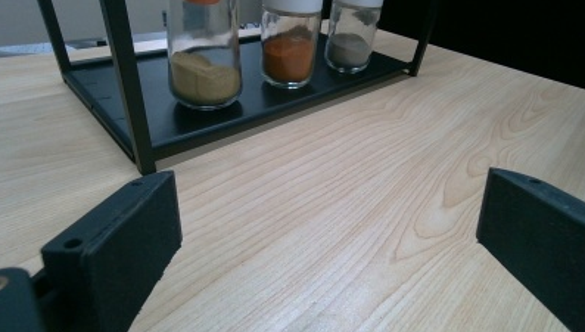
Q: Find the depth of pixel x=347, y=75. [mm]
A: ~410 millimetres
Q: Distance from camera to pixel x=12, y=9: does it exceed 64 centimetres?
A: Yes
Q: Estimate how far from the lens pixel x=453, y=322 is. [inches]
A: ~6.4 inches
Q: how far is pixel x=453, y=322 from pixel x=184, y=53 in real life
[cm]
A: ~26.6 centimetres
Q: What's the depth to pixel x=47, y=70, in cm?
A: ~37.7 centimetres
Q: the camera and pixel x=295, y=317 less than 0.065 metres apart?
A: No
